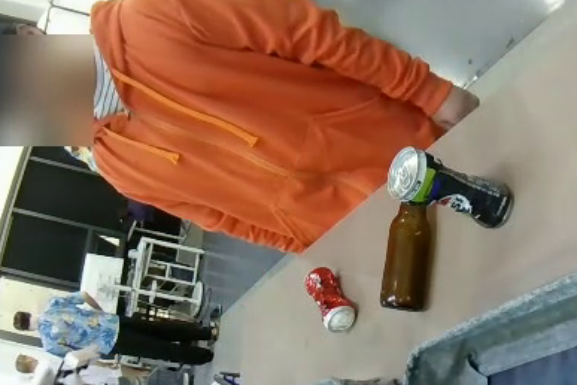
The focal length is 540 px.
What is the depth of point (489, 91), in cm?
206.7
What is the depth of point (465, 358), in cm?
55.0
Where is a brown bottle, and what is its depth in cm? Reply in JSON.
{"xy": [406, 276], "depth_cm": 66.5}
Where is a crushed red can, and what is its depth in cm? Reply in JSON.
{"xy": [322, 284], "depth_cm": 86.5}
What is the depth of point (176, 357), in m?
4.923
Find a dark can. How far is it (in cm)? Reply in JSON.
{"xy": [419, 179], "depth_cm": 51.8}
